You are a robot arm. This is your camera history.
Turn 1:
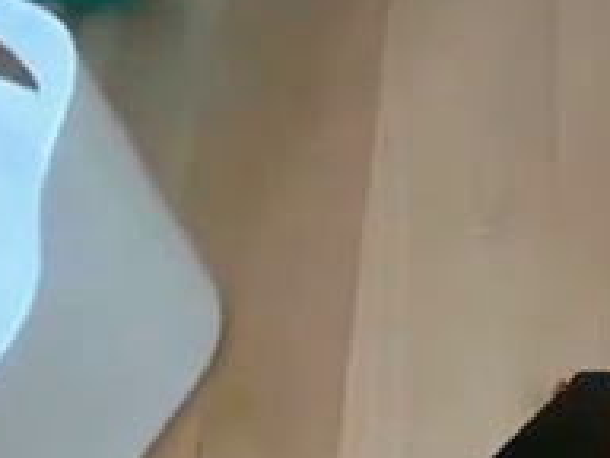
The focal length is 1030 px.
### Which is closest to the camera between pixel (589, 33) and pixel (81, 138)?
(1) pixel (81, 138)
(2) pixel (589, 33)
1

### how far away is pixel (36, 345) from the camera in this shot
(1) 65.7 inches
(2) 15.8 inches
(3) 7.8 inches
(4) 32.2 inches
3

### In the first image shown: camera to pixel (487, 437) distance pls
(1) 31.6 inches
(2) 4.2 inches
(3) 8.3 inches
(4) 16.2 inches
3

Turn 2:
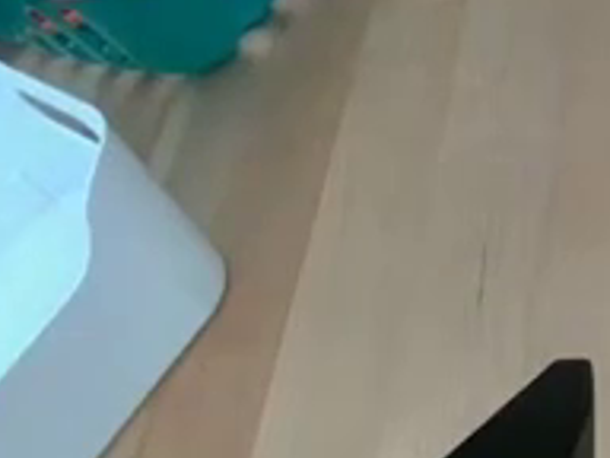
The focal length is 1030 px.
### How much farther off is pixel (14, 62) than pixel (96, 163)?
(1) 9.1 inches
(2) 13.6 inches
1

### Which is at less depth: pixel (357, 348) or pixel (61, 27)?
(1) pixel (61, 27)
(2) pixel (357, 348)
2

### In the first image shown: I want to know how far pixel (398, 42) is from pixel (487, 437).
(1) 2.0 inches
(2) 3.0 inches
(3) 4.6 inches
3

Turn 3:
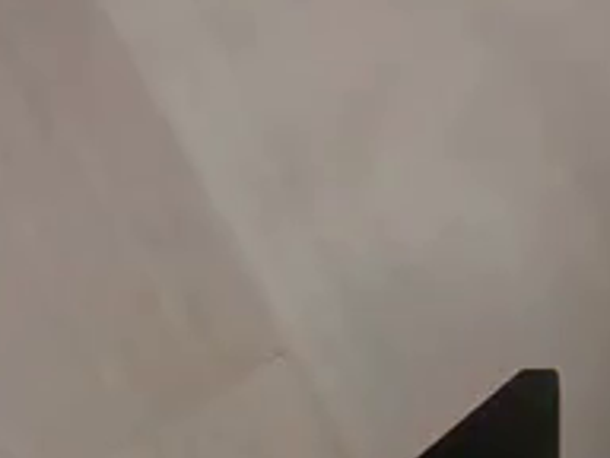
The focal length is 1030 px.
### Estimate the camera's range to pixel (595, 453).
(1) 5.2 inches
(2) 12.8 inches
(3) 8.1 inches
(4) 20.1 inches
1

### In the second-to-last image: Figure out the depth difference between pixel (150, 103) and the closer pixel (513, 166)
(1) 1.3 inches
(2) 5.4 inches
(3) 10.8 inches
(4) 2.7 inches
2

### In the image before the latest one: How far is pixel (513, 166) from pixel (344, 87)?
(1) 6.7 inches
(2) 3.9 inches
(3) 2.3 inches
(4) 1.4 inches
2

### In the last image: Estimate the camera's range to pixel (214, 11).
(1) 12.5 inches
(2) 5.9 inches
2

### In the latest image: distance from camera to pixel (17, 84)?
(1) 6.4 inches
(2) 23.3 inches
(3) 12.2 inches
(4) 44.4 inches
1

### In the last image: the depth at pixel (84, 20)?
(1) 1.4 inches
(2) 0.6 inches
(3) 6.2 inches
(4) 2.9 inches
3

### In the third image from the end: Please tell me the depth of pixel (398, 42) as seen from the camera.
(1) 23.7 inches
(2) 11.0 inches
2

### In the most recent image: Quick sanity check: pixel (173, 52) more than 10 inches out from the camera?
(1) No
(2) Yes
1

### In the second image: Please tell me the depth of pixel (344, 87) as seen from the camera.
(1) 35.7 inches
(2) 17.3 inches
2

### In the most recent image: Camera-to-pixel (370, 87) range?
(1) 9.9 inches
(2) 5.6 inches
2

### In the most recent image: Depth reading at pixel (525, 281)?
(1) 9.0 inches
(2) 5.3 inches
2

